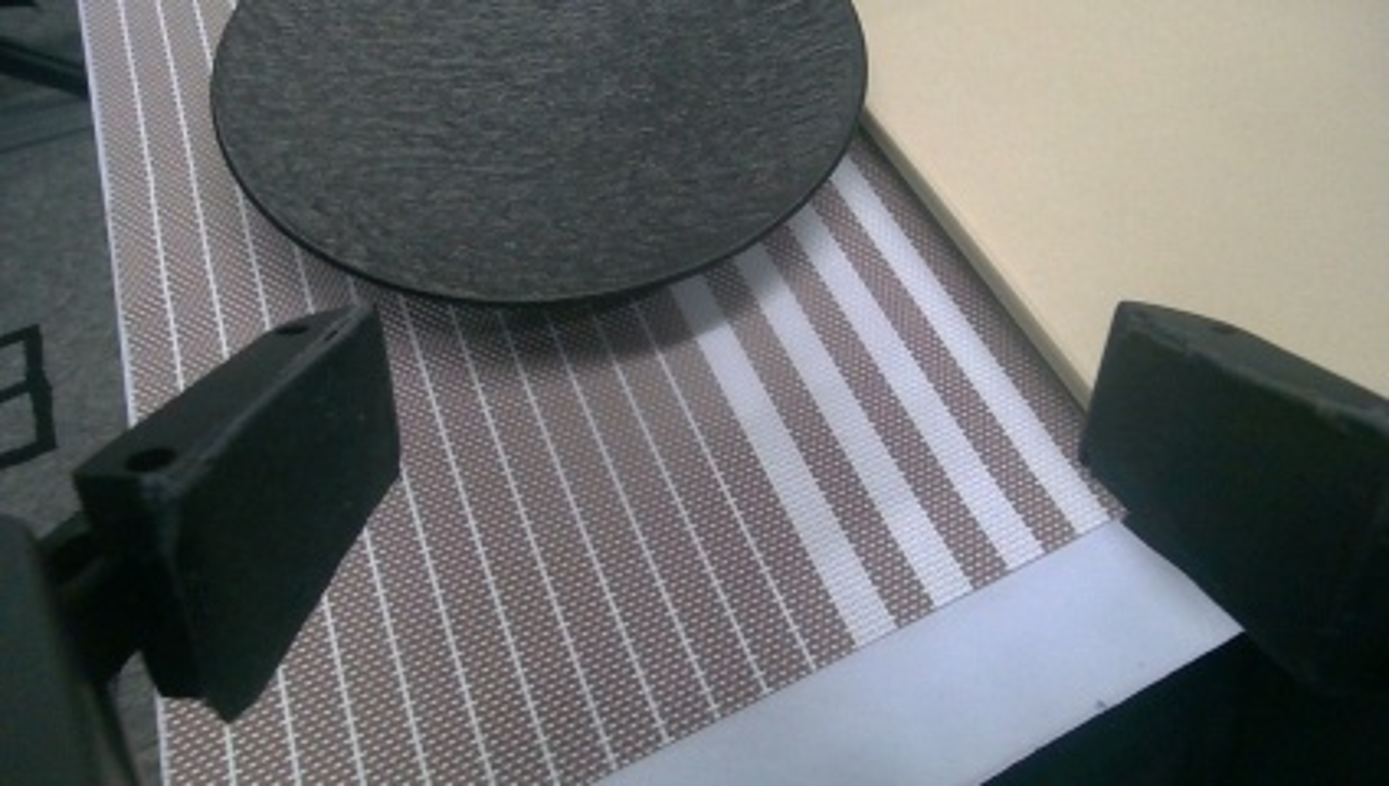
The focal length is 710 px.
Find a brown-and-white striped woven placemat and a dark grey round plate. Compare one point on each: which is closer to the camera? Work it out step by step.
Brown-and-white striped woven placemat: pixel (735, 466), depth ≈ 19.2 cm
Dark grey round plate: pixel (529, 152), depth ≈ 22.7 cm
Comparison: 19.2 < 22.7
Closer to the camera: brown-and-white striped woven placemat
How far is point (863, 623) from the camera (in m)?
0.175
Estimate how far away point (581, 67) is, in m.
0.245
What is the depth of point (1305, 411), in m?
0.065
